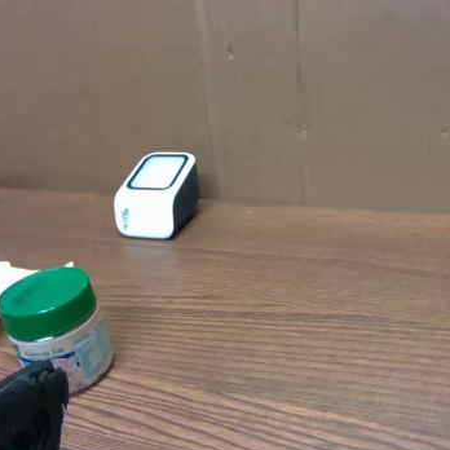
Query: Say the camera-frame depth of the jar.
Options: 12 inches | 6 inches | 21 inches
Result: 12 inches
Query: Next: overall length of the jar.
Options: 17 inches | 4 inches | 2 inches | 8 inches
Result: 4 inches
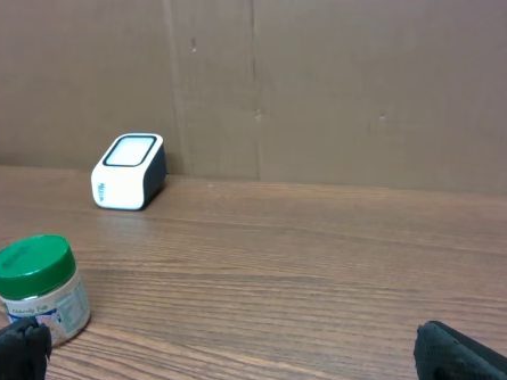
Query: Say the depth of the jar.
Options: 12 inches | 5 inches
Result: 12 inches
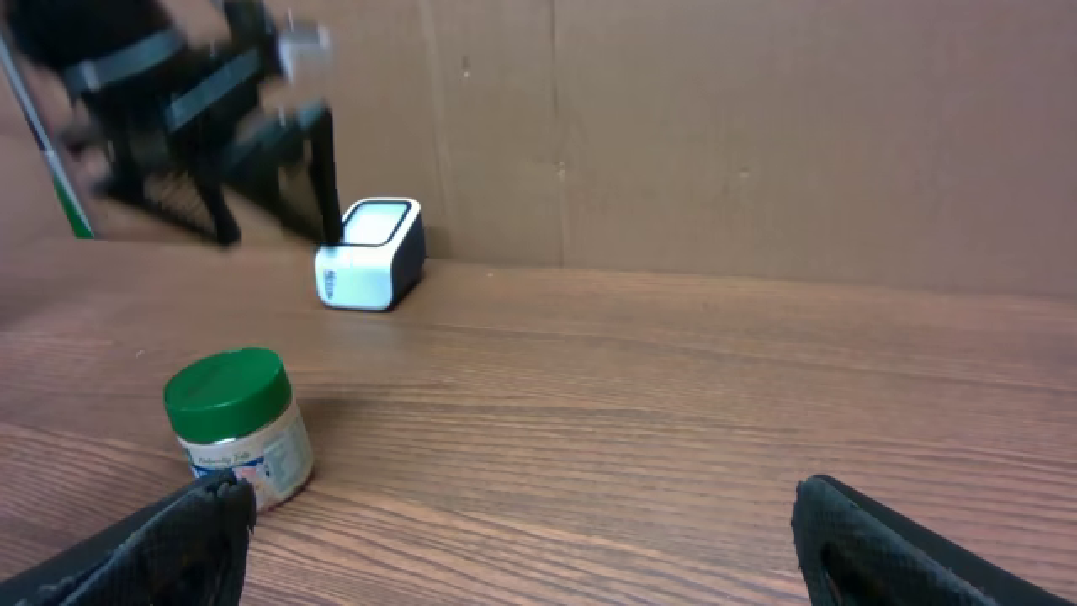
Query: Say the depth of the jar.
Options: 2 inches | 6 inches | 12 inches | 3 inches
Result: 12 inches
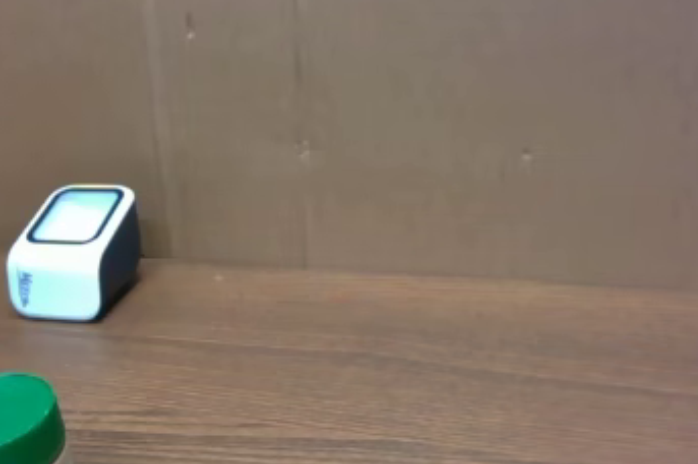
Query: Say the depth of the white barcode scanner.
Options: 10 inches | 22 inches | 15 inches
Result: 22 inches
